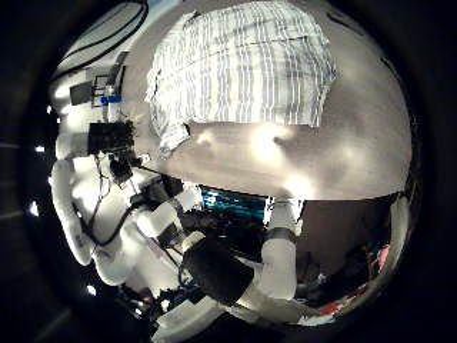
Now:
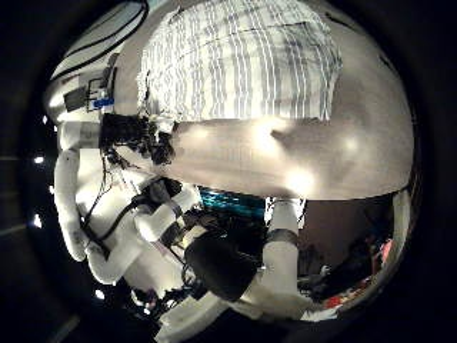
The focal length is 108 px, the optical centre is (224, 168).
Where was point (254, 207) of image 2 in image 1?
[254, 209]
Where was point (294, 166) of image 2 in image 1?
[293, 168]
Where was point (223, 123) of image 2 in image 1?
[227, 126]
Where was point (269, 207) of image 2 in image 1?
[268, 208]
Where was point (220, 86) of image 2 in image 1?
[225, 93]
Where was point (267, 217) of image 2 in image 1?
[266, 219]
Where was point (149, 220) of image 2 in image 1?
[149, 217]
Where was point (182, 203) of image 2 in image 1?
[183, 202]
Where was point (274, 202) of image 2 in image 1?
[273, 203]
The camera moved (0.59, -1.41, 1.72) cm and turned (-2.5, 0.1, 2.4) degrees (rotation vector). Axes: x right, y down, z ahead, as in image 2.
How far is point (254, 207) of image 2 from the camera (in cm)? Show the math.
Match in image 1: (254, 209)
Lens distortion: small
Corrected for the turn = (254, 209) rotated by (2.5, -0.1, -2.4) degrees = (255, 202)
Shift in y = 202 − 207 = -5 px, too small to triangulate
Depth ≈ 42.4 cm
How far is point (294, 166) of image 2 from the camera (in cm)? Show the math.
Match in image 1: (293, 168)
Lens distortion: too large to triangulate
Depth ≈ 21.9 cm
